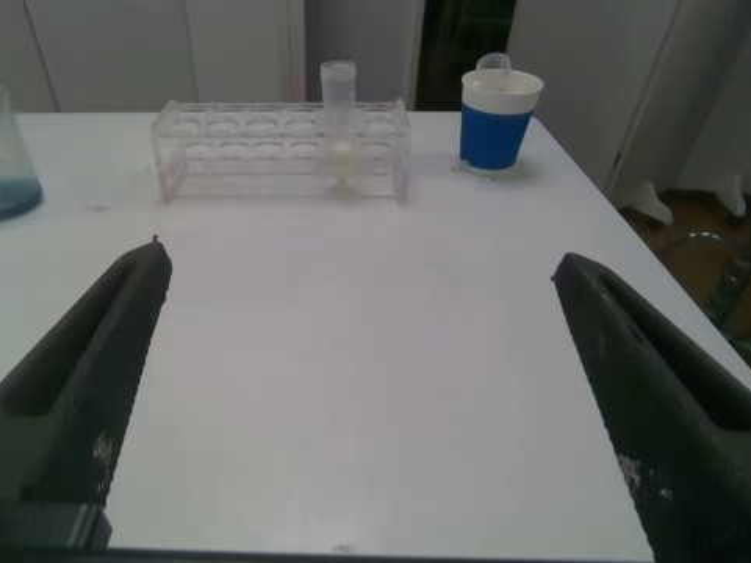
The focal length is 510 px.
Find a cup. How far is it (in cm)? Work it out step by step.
Pixel: (503, 88)
Edge pixels: (463, 103), (526, 126)
Span in pixels = sqrt((526 - 463)^2 + (126 - 103)^2) = 67 px
True span ≈ 6.6 cm
Distance from the camera = focal length * true span / span in pixels = 510 * 6.6 / 67 = 50.2 cm
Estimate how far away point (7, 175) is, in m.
0.459
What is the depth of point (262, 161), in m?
0.495
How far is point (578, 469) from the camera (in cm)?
27.2
